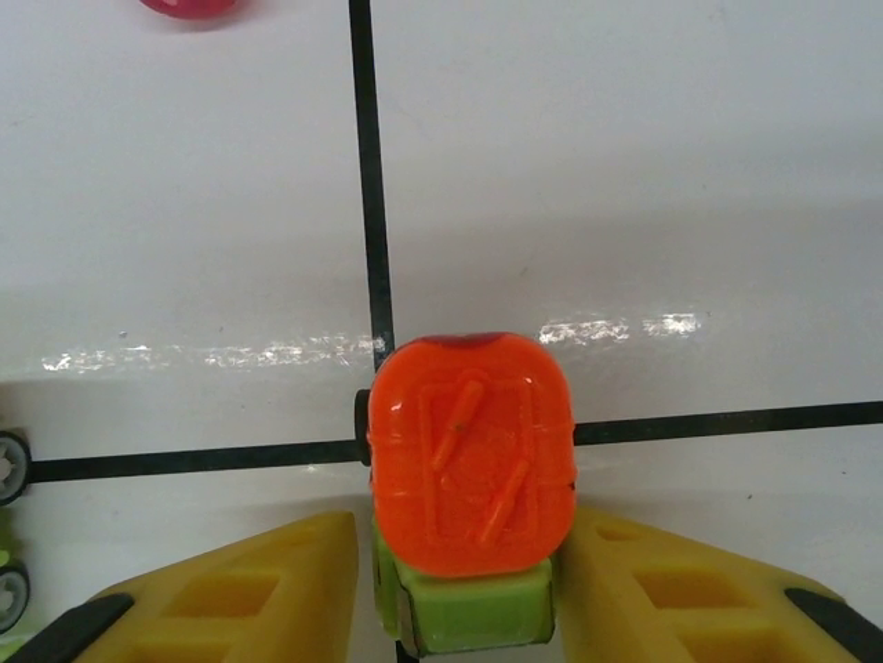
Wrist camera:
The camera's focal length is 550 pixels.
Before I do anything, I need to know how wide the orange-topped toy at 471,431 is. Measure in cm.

2.5 centimeters

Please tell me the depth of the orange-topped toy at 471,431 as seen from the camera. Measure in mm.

66 millimeters

